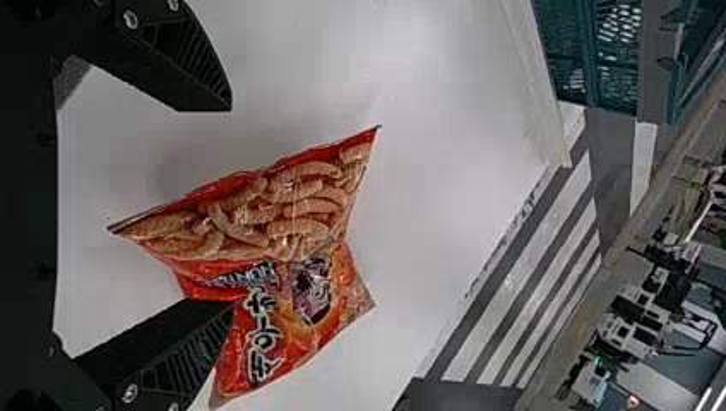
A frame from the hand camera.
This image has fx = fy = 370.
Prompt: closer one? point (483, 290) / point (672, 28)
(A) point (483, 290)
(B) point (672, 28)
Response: (B)

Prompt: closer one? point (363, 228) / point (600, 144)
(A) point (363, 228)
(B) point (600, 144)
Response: (A)

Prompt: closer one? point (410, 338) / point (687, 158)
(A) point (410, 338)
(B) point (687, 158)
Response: (A)

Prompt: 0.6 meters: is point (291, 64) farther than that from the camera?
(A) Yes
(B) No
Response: (B)

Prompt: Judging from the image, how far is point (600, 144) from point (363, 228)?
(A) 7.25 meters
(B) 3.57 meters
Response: (B)

